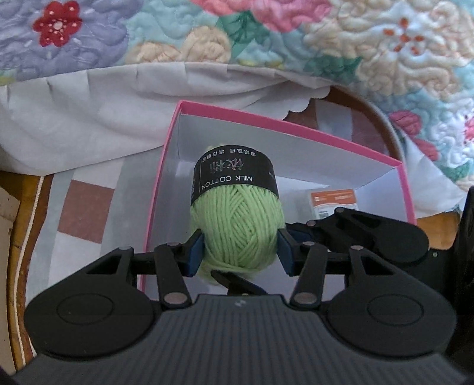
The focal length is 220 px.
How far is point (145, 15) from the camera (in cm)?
14.3
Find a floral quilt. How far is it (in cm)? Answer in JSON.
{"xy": [405, 55], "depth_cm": 12.7}
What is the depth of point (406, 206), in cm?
21.9
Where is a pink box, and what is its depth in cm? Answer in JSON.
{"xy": [308, 159], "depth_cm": 24.4}
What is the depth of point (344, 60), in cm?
17.0
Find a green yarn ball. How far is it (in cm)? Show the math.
Pixel: (239, 219)
Edges: (236, 184), (239, 272)
Size in the image = sqrt((239 - 236)^2 + (272 - 184)^2) = 88 px
Real size ≈ 5.5 cm
Depth = focal length * real size / size in the image = 220 * 5.5 / 88 = 13.8 cm
